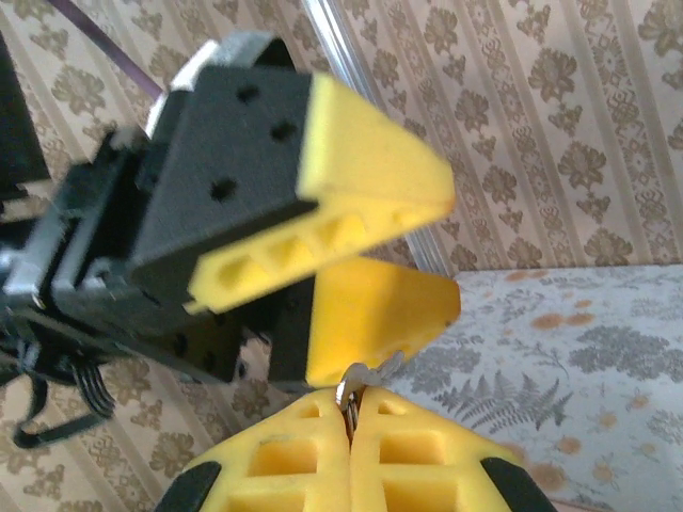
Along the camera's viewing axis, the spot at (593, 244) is 63.6 centimeters out.
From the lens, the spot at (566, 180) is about 62.5 centimeters away.
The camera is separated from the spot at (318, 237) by 8.4 centimeters.
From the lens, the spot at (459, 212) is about 81.5 centimeters away.
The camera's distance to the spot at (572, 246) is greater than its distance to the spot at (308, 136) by 58.5 centimeters.
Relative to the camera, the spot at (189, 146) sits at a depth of 8.7 centimeters.
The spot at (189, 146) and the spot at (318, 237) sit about 3.4 centimeters from each other.
